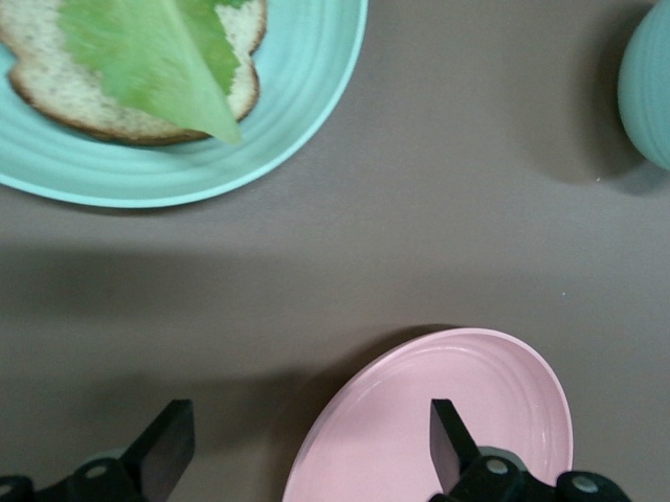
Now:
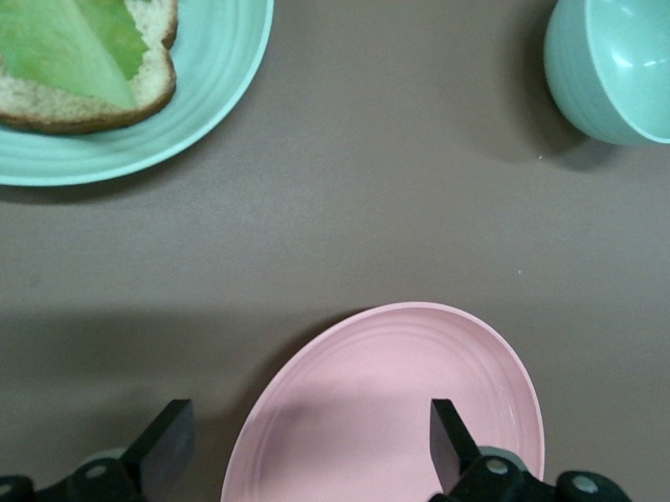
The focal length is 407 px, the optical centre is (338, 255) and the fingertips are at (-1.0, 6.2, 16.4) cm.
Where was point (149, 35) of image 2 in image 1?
[237, 45]
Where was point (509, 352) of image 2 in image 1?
[548, 373]
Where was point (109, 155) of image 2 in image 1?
[189, 169]
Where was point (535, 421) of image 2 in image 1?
[566, 438]
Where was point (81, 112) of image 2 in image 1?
[165, 126]
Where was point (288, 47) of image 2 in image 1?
[368, 57]
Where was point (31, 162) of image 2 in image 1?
[113, 176]
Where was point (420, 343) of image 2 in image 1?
[465, 362]
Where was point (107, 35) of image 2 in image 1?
[204, 52]
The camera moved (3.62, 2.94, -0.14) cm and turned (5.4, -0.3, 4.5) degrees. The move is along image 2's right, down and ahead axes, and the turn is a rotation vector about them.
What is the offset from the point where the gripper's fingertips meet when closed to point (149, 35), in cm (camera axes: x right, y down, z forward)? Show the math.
In image 1: (237, 45)
Lens distortion: small
Without the rotation = (237, 45) rotated by (-5.4, 0.3, -4.5) degrees = (229, 100)
Shift in x = 229 - 149 = 80 px
Pixels from centre = 229 - 338 = -109 px
Depth = (focal length * move right - pixels from centre * move ahead) / shift = (407 * 3.62 - (-109) * (-0.14)) / 80 = (1473.34 - 15.26) / 80 = 1458.08 / 80 = 18.2 cm
Right of the camera: about -8.5 cm
Down from the camera: about -10.0 cm
Offset = (right, down, depth) - fingertips = (-8.5, -10.0, 18.2) - (-1.0, 6.2, 16.4) = (-7.5, -16.2, 1.8) cm
Would the fingertips close on that exact spot? no
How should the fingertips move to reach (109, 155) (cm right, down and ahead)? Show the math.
In image 1: (189, 169)
Lens distortion: small
Without the rotation = (189, 169) rotated by (-5.4, 0.3, -4.5) degrees = (189, 220)
Shift in x = 189 - 109 = 80 px
Pixels from centre = 189 - 338 = -149 px
Depth = (focal length * move right - pixels from centre * move ahead) / shift = (407 * 3.62 - (-149) * (-0.14)) / 80 = (1473.34 - 20.86) / 80 = 1452.48 / 80 = 18.2 cm
Right of the camera = (x - centre x) * depth / focal length = (109 - 338) * 18.2 / 407 = -10.2 cm
Down from the camera = (y - centre y) * depth / focal length = (155 - 255) * 18.2 / 407 = -4.5 cm
Offset = (right, down, depth) - fingertips = (-10.2, -4.5, 18.2) - (-1.0, 6.2, 16.4) = (-9.2, -10.7, 1.8) cm
Would the fingertips close on that exact spot? no
